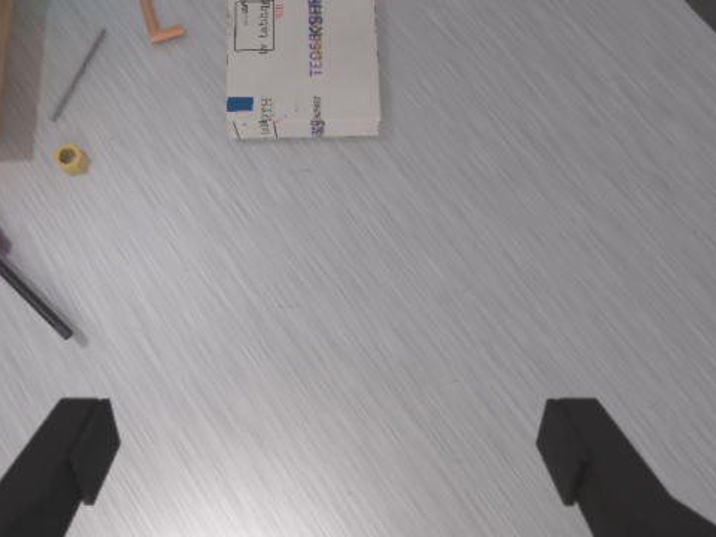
how far is the hand from the nut at pixel (64,154) at the finger tips
[mm]
approx 295 mm
how far is the hand from the box at pixel (302,69) at the finger tips
[mm]
approx 264 mm
how far is the hand from the driver bit at pixel (76,75) at the finger tips
[mm]
approx 327 mm
how far is the hand from the hex key at pixel (152,24) at the finger tips
[mm]
approx 329 mm
